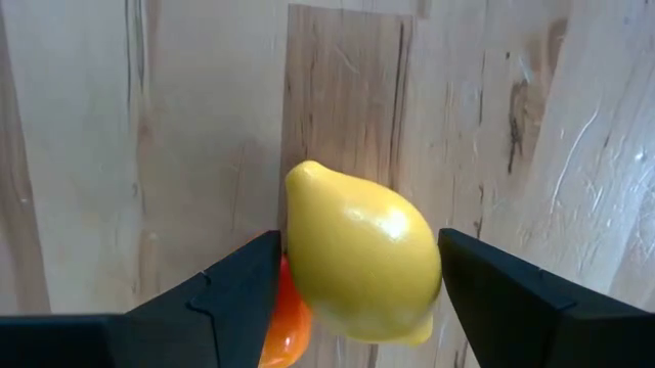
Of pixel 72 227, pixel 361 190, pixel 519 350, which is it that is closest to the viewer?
pixel 519 350

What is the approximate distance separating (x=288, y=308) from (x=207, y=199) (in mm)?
49

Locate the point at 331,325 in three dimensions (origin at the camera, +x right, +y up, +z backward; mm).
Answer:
(-1, -39, -92)

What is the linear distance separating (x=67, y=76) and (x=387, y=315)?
0.126 m

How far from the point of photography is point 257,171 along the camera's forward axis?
11.7 cm

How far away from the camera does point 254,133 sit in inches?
4.46

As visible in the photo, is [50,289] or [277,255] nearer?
[277,255]

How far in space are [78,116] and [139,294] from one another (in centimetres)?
7.0

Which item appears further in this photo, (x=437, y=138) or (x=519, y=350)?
(x=437, y=138)

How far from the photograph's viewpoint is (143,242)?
0.407 feet

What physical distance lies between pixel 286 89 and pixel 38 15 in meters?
0.081

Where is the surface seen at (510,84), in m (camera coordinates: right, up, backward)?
(0.058, 0.034, -0.109)

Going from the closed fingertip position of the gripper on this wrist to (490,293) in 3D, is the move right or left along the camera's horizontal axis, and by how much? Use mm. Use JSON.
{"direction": "right", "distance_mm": 26}

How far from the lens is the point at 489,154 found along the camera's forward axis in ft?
0.379

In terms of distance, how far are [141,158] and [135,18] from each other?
1.78 inches

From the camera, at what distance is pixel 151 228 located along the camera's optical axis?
0.402 feet

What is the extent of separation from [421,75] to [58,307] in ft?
0.539

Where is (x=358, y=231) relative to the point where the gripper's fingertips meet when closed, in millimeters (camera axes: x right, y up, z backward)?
(-4, 6, 22)

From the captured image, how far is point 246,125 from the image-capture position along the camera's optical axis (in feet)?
0.370

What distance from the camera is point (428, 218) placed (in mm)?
121

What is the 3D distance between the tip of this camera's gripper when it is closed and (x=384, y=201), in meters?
0.020

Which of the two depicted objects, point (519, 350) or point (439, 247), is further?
point (439, 247)

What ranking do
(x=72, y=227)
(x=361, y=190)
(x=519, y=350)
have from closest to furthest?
1. (x=519, y=350)
2. (x=361, y=190)
3. (x=72, y=227)

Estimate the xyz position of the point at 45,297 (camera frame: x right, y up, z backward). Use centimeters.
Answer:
(-11.5, -4.5, -13.0)

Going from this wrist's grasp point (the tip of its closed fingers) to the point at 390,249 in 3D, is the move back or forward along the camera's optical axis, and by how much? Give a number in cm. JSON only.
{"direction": "back", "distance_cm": 2.2}

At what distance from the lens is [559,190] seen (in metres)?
0.119

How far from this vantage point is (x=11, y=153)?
0.115m
